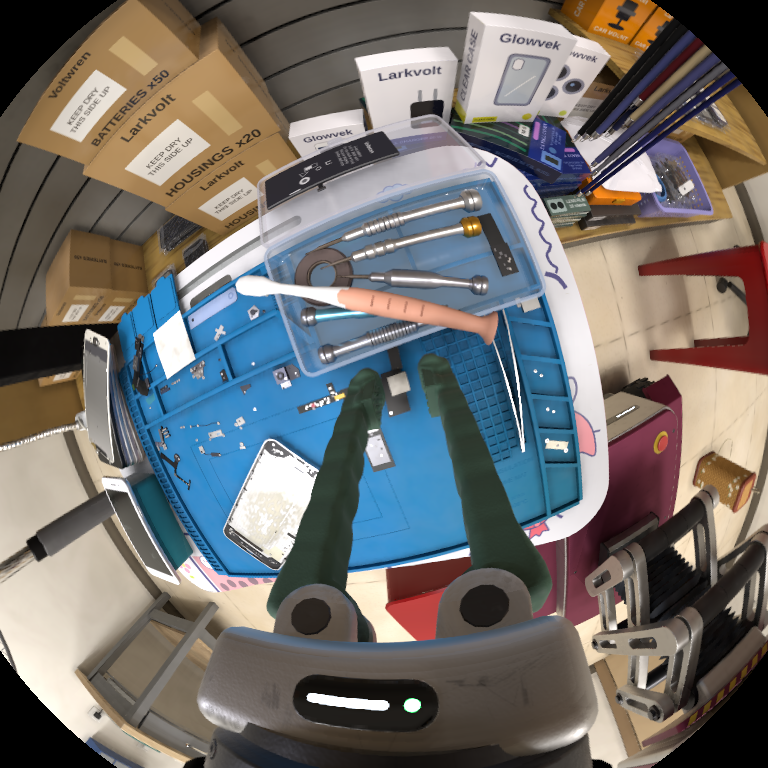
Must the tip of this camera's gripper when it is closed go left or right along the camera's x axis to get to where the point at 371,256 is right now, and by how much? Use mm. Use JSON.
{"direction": "left", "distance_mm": 19}

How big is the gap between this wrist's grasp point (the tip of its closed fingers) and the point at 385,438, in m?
0.065

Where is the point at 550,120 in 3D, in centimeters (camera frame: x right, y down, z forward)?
(28.7, -45.5, 27.0)

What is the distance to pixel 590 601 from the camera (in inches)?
17.11

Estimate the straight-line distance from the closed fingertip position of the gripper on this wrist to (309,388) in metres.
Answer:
0.083

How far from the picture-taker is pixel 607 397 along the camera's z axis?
552 mm

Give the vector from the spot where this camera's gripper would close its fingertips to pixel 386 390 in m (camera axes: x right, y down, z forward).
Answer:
(-0.009, 0.006, 0.035)

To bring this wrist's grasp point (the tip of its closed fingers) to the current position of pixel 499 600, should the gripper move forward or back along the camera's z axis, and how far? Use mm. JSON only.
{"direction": "back", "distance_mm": 135}

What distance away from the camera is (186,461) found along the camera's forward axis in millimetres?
248

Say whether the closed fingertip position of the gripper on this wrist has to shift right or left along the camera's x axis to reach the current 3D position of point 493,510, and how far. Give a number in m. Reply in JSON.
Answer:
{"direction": "right", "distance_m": 0.017}

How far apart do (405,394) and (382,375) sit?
0.022 m

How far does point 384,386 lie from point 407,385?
0.017 metres

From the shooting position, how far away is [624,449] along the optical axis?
376 mm

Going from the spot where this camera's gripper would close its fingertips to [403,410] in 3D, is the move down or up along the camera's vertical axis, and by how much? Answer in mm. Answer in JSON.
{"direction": "down", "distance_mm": 21}

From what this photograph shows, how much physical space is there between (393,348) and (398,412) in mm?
48

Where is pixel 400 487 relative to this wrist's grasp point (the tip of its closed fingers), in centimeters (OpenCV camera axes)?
(0.3, 8.8, 5.2)

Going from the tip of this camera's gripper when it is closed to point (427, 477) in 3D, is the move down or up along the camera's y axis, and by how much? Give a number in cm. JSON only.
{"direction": "down", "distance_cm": 7.8}

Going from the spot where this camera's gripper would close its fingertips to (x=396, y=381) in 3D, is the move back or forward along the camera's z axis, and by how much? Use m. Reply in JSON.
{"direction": "forward", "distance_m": 0.033}

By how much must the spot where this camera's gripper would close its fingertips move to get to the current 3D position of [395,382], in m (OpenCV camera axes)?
(-0.002, 0.001, 0.033)

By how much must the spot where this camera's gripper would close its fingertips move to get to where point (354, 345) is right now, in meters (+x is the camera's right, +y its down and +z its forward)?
(-0.031, -0.025, 0.018)
